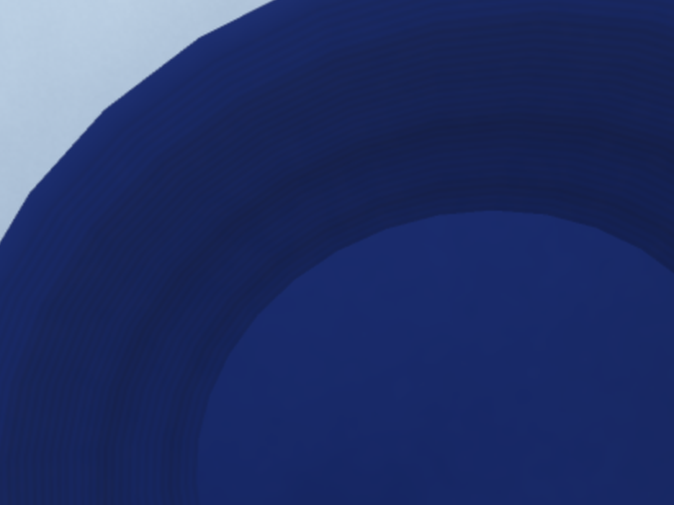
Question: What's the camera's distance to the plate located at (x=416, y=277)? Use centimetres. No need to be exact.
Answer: 11 cm

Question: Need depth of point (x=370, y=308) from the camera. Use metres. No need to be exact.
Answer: 0.11 m

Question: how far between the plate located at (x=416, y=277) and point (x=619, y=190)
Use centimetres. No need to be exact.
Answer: 3 cm

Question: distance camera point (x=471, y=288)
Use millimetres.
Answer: 115 mm

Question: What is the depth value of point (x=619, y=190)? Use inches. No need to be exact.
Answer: 4 in

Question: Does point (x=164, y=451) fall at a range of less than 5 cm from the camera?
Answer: No

